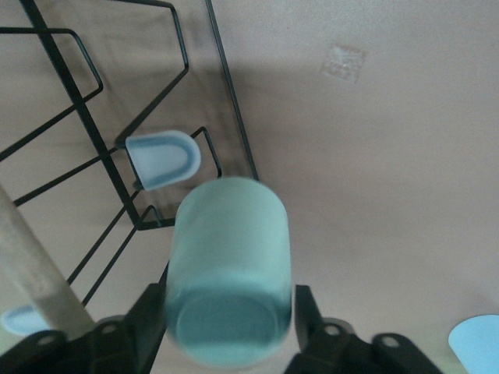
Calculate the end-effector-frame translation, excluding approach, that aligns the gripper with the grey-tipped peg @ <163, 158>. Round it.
Left by 0.02m / up by 0.08m.
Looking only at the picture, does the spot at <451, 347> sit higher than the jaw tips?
No.
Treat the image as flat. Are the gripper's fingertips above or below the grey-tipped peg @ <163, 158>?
Below.
